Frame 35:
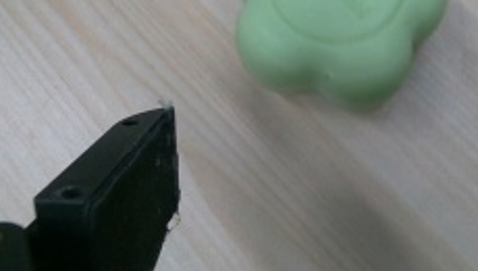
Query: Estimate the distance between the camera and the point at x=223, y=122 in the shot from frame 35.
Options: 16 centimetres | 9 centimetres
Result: 16 centimetres
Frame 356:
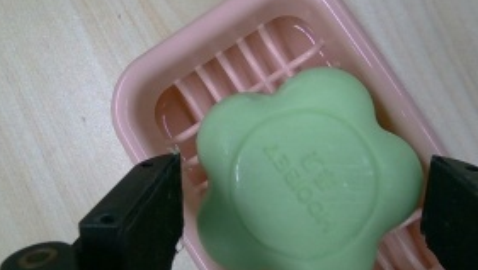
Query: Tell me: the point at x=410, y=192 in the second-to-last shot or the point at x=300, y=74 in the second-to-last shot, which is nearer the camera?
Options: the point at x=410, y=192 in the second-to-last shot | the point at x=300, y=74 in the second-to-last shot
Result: the point at x=300, y=74 in the second-to-last shot
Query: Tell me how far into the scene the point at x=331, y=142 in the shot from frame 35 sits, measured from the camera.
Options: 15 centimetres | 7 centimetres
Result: 15 centimetres
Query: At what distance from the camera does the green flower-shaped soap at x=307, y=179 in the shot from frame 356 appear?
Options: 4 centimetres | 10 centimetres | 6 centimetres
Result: 10 centimetres
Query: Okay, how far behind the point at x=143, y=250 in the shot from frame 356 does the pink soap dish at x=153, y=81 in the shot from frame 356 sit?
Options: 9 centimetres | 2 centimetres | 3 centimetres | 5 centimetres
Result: 5 centimetres
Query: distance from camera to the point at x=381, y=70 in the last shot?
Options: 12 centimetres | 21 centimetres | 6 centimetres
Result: 12 centimetres
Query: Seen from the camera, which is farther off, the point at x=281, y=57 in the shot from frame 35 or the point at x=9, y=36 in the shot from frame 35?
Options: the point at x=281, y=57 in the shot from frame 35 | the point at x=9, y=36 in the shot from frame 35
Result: the point at x=9, y=36 in the shot from frame 35
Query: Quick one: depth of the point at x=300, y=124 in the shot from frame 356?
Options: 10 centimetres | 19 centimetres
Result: 10 centimetres
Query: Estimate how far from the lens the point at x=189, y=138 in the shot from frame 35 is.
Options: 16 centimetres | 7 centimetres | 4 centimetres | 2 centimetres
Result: 16 centimetres
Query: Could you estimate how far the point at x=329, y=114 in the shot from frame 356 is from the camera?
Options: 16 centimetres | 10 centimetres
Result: 10 centimetres
